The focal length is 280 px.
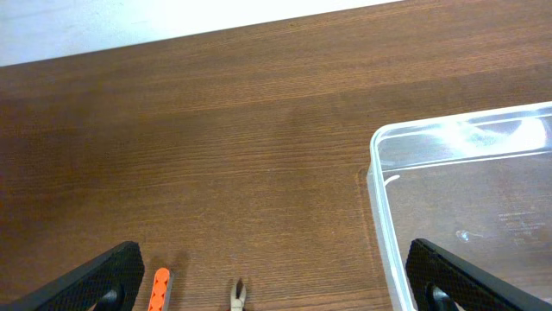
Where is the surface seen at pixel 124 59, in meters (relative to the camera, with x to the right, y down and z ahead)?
(-0.253, -0.161, 0.460)

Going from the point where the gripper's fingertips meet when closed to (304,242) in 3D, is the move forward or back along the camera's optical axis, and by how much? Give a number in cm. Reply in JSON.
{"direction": "forward", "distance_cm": 21.6}

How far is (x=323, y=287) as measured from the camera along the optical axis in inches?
11.51

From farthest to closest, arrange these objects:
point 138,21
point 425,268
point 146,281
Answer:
point 138,21
point 146,281
point 425,268

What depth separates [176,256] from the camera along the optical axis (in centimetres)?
32.6

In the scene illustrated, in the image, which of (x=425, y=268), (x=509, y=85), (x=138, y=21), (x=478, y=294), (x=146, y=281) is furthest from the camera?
(x=138, y=21)

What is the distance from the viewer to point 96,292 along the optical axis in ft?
0.235

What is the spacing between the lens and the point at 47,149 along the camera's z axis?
41.3cm

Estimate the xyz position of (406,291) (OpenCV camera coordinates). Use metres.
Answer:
(0.091, 0.095, 0.196)

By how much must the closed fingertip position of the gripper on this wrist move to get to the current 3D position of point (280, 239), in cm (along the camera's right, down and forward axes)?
(0.5, 6.0, 22.1)

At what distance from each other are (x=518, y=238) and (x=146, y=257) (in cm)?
40.6

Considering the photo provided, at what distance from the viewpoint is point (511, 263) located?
0.901 ft

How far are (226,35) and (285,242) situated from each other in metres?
0.330

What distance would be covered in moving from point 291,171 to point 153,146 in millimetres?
197

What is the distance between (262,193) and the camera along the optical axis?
0.340 meters

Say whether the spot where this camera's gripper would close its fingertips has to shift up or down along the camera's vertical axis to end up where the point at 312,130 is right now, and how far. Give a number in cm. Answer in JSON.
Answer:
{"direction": "up", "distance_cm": 6.8}

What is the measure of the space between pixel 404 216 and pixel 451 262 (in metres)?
0.252

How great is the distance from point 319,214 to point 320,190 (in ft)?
0.093

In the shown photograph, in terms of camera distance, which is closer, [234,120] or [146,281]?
[146,281]

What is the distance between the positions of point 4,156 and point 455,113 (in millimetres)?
639

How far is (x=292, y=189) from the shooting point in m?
0.336

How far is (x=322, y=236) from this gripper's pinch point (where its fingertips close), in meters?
0.229

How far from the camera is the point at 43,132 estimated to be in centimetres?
42.7

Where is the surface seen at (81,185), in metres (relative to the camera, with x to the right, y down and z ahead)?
(-0.269, 0.039, 0.381)

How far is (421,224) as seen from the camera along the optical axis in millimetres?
300

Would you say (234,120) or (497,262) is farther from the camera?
(234,120)
